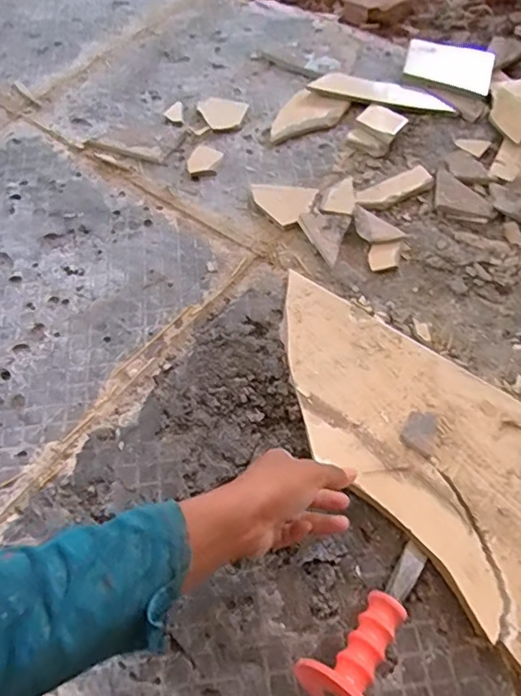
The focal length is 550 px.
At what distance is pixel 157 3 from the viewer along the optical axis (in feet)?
3.52

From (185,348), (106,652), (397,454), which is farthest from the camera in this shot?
(185,348)

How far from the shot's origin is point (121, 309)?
684mm

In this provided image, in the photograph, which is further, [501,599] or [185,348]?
[185,348]

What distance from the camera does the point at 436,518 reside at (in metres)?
0.51

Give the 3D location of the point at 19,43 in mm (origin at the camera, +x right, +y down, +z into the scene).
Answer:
(-452, -571, 1025)

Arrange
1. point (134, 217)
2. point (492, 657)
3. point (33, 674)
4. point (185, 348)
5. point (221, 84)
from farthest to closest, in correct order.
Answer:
point (221, 84) > point (134, 217) > point (185, 348) > point (492, 657) > point (33, 674)

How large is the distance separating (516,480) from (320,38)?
80.0 cm

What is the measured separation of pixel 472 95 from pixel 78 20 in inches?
29.21

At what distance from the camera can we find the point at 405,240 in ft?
2.30

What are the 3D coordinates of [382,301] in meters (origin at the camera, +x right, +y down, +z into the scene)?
(0.148, -0.056, 0.664)

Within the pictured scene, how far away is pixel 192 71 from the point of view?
0.94 meters

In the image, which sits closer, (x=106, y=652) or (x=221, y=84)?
(x=106, y=652)

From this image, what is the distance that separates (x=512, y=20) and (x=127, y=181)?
81.1 centimetres

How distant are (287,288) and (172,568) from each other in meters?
0.40

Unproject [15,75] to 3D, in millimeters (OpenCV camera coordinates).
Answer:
(-435, -483, 967)

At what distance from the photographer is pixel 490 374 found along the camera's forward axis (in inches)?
23.73

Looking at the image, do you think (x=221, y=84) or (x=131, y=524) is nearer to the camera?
(x=131, y=524)

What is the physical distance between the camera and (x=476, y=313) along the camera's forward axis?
2.121 ft

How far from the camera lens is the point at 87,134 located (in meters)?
0.88

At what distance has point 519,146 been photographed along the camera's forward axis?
30.11 inches

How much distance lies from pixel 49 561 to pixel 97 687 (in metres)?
0.22

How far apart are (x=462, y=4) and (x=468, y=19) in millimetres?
40
